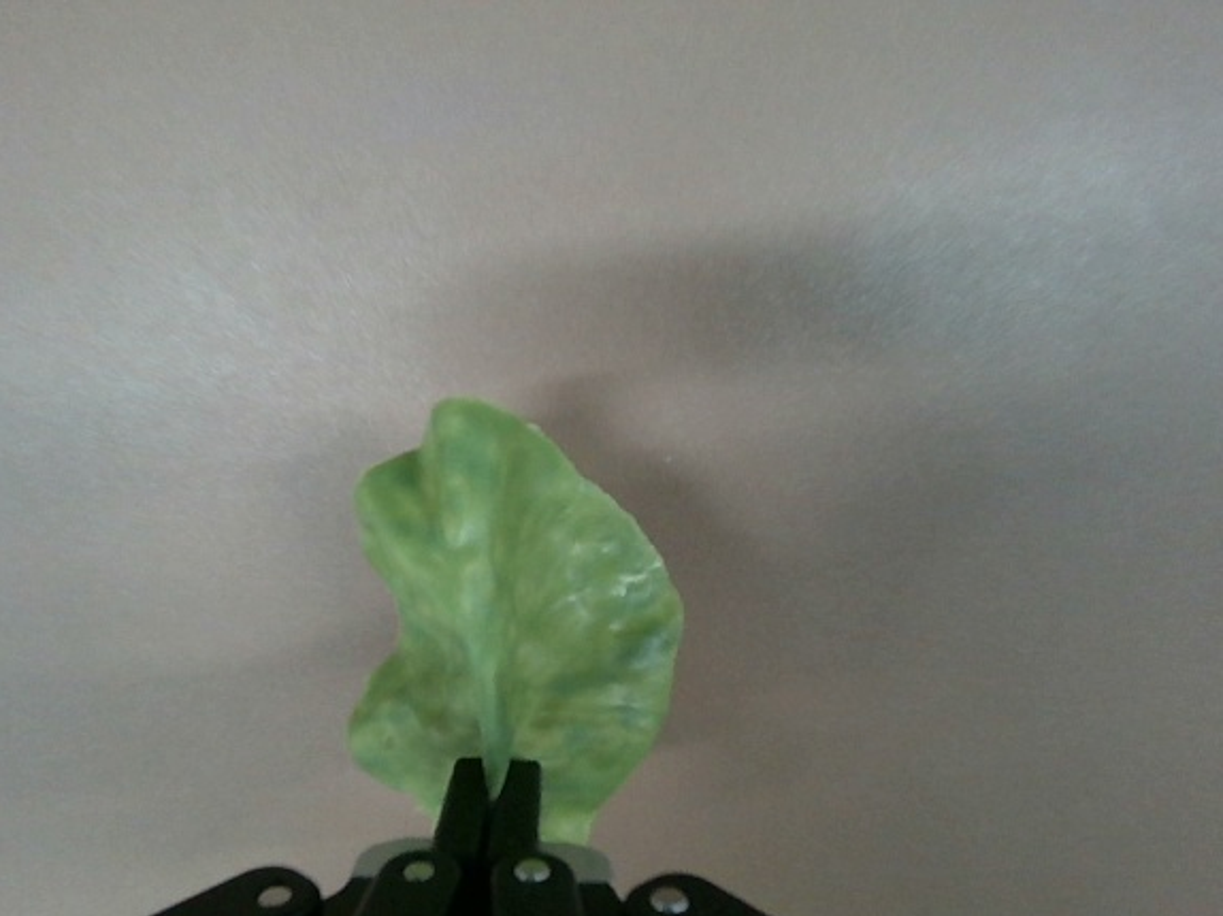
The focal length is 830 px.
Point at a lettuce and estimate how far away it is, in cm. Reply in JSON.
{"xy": [516, 629], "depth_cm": 15.9}
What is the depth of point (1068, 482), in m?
0.236
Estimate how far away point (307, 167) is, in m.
0.213
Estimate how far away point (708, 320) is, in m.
0.224
